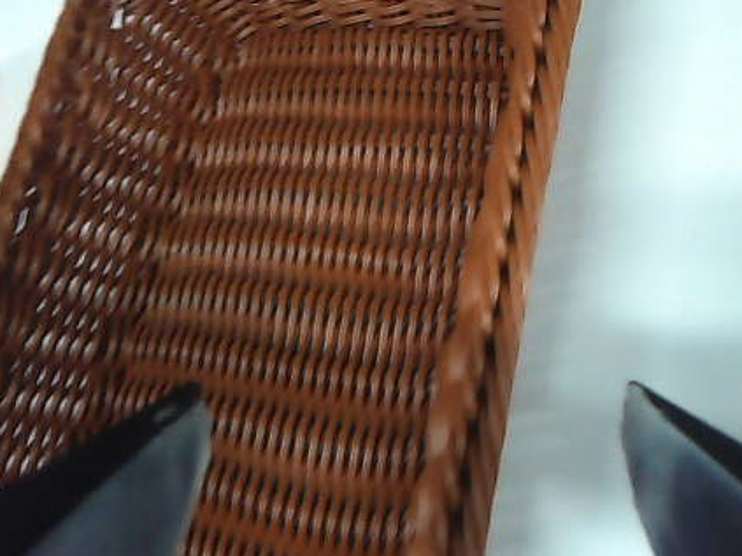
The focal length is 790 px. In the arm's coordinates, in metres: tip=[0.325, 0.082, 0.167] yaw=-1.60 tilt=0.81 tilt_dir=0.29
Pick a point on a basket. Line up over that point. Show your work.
Basket: pixel (313, 235)
Where the gripper would land: (559, 511)
Error right in the image ≈ -0.083 m
Error up in the image ≈ 0.098 m
Image right, in the arm's axes = (cos(yaw), sin(yaw)) = (cos(-1.60), sin(-1.60)) = (-0.029, -1.000)
Image up, in the arm's axes = (-sin(yaw), cos(yaw)) = (1.000, -0.029)
Move = error right · image right + error up · image up = -0.083 · (-0.029, -1.000) + 0.098 · (1.000, -0.029) = (0.100, 0.080) m
Target = tip + move = (0.325, 0.082) + (0.100, 0.080) = (0.425, 0.162) m
Length of the move = √(0.100² + 0.080²) = 0.128 m
Already lined up (within 0.02 m)? 0.128 ≥ 0.02, so no
